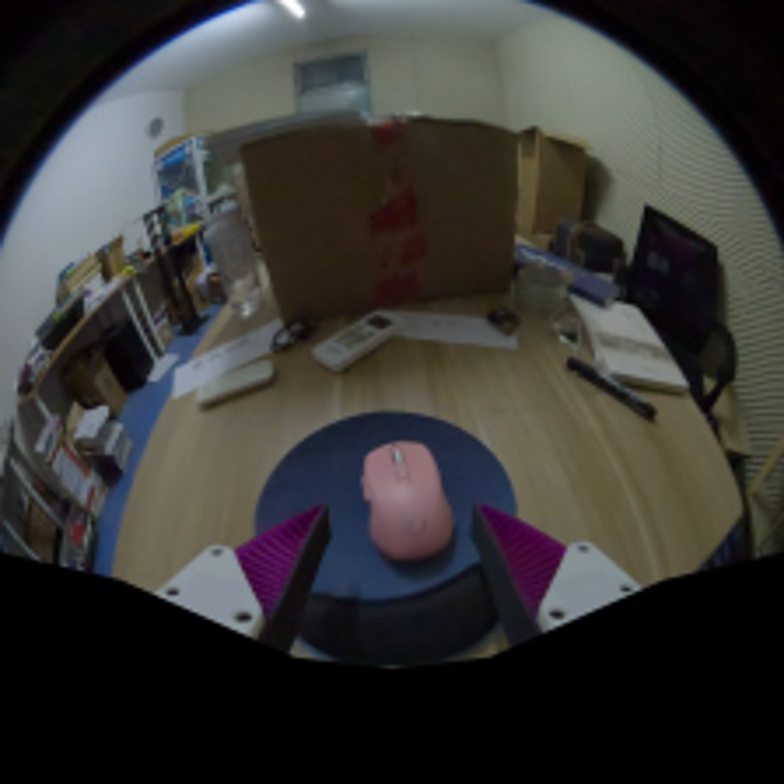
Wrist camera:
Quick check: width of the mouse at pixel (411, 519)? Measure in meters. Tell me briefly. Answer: Somewhere near 0.052 m.
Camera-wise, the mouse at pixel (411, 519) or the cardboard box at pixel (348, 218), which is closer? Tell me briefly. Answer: The mouse.
